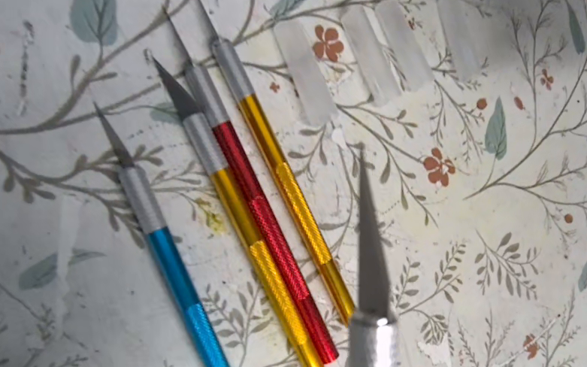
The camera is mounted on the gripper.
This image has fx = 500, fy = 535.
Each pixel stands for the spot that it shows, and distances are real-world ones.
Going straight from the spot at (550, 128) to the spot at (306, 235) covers 18.0 cm.
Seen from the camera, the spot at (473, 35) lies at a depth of 27.2 cm.
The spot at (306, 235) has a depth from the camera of 19.6 cm.
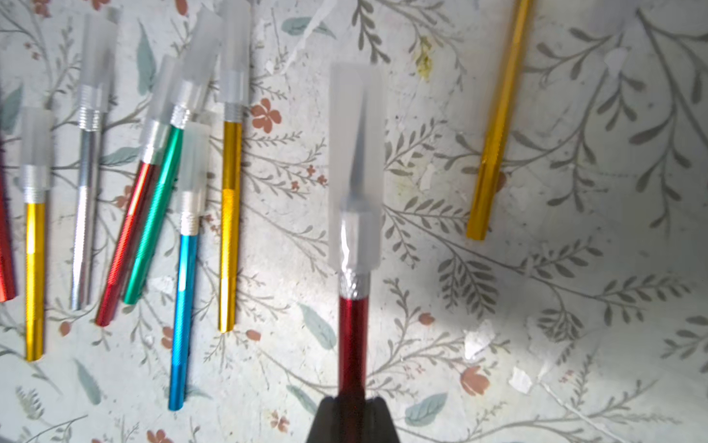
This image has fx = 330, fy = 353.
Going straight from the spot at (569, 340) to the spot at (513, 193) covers 6.0 cm.
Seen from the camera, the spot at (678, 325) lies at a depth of 12.0 cm.
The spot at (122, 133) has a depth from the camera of 16.8 cm.
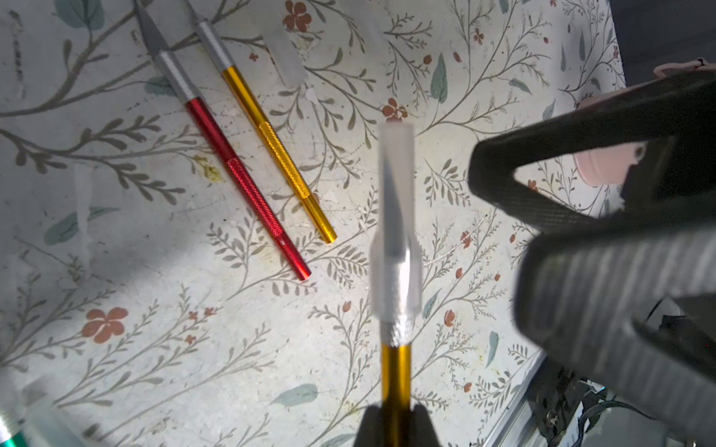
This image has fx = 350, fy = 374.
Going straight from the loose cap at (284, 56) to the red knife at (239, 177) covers 6.3 cm.
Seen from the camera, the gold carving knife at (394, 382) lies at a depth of 8.4 cm.
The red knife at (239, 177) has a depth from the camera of 17.2 cm.
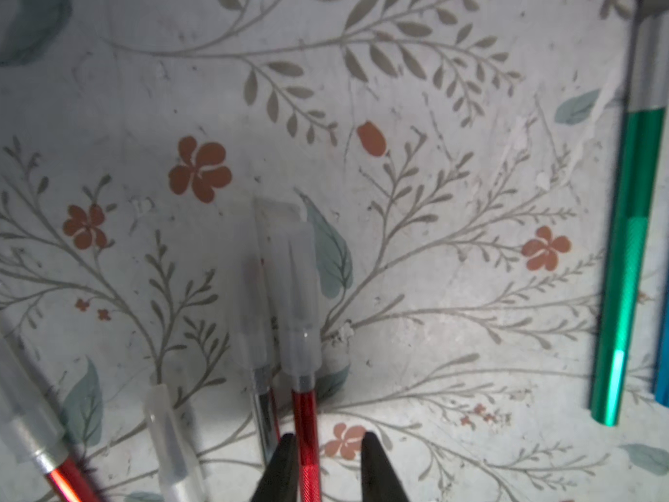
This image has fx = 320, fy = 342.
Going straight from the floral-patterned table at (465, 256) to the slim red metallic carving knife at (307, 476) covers 8.4 cm.
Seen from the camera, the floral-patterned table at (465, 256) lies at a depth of 9.7 cm.
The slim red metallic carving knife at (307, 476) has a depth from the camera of 10.5 cm.
